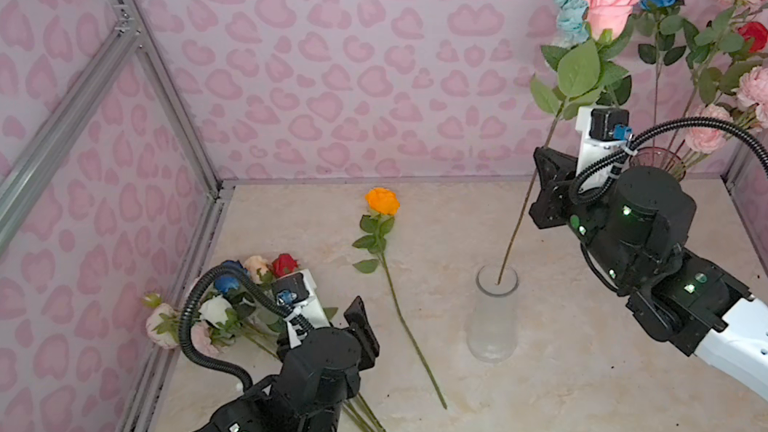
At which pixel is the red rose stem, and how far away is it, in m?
(756, 36), 0.907 m
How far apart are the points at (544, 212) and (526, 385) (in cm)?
43.7
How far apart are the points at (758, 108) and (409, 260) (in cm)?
65.2
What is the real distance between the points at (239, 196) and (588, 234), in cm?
88.1
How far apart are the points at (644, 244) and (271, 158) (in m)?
0.94
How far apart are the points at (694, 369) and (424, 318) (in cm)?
48.1
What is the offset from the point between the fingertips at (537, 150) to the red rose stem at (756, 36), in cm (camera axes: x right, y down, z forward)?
40.3, -22.1, 22.9
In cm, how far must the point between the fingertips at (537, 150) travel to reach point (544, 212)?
11.1
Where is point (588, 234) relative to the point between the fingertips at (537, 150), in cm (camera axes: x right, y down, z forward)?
3.6, 10.4, -10.2
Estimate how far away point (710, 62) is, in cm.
90.8
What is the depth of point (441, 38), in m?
1.01
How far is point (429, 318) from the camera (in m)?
1.01
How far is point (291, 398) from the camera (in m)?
0.51
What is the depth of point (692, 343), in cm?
50.6
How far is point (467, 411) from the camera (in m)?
0.90
